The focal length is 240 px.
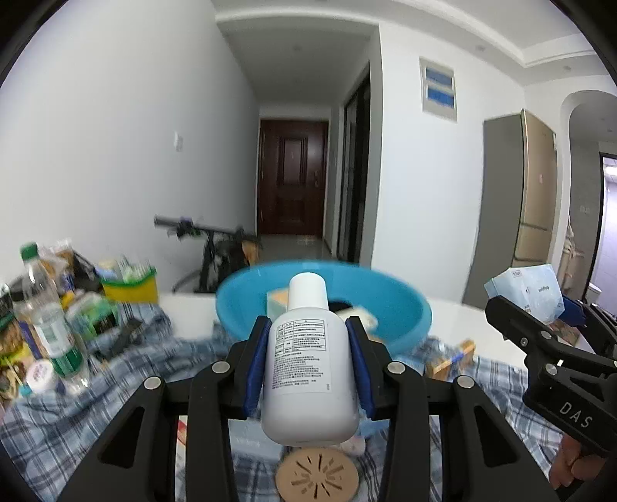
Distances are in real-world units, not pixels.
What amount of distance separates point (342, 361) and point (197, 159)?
5.682ft

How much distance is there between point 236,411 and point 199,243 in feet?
5.778

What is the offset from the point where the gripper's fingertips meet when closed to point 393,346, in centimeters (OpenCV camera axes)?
(9.5, 6.0, 11.0)

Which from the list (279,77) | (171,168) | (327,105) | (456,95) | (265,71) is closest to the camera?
(171,168)

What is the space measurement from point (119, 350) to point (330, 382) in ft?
1.229

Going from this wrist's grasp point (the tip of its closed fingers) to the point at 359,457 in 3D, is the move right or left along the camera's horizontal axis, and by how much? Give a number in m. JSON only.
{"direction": "right", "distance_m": 0.056}

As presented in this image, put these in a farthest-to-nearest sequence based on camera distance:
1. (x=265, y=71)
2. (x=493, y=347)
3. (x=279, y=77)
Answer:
(x=279, y=77), (x=265, y=71), (x=493, y=347)

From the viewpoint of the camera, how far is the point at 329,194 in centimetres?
372.9

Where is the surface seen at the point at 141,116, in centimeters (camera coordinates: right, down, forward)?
(-73.1, -63.2, 70.3)

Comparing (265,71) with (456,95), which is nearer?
(456,95)

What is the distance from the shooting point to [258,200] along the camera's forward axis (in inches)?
161.08

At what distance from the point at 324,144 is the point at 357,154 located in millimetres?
1762

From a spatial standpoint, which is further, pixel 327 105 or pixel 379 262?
pixel 327 105

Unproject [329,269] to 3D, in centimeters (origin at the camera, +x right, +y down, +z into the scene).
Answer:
(4.8, 1.9, 52.5)

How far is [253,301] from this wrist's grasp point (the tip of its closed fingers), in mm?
322

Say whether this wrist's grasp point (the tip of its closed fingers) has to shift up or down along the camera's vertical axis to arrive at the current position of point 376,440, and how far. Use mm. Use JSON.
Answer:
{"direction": "down", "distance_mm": 173}

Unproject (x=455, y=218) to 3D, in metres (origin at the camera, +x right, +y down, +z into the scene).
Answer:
(1.148, -0.329, 1.568)

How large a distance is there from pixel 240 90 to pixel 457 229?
267.3cm

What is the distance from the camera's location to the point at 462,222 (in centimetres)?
157.8

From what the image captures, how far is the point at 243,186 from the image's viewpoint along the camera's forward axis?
3.014m

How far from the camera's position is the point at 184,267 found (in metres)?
1.377

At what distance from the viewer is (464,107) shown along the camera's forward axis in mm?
1269

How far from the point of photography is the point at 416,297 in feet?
1.229

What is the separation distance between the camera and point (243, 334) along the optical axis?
252 mm

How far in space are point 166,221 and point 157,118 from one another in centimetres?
59.9

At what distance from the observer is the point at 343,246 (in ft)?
10.062

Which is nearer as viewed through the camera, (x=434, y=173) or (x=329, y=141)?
(x=434, y=173)
